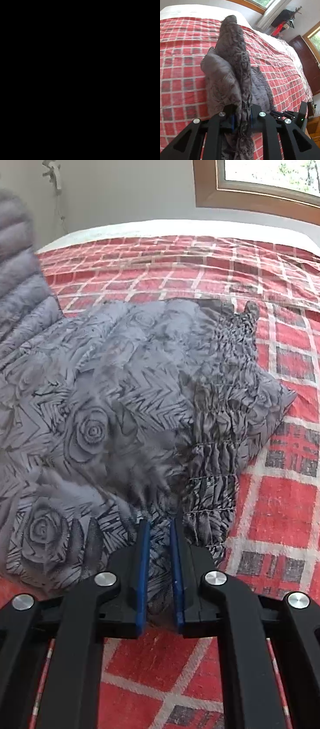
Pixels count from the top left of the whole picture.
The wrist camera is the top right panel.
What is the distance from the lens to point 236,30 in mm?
110

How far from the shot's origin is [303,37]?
1763 mm

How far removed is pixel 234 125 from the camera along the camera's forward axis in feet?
0.233

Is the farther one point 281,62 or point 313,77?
point 313,77

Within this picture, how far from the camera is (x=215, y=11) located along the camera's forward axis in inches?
22.40

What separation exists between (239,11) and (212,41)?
159.6 centimetres

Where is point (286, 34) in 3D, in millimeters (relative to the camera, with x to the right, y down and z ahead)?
(1473, -1458, 2081)

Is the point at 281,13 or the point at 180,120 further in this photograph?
the point at 281,13

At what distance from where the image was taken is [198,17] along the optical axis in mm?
427

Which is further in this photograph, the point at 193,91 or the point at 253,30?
the point at 253,30

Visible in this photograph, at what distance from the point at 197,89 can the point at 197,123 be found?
234 mm

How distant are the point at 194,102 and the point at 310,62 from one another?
8.499 feet

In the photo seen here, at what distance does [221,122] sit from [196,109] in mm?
218

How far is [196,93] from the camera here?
261 millimetres

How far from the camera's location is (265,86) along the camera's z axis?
14.75 inches

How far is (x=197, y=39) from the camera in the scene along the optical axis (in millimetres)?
352

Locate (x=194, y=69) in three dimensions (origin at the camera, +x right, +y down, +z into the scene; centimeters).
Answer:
(-17.9, -4.2, 29.2)
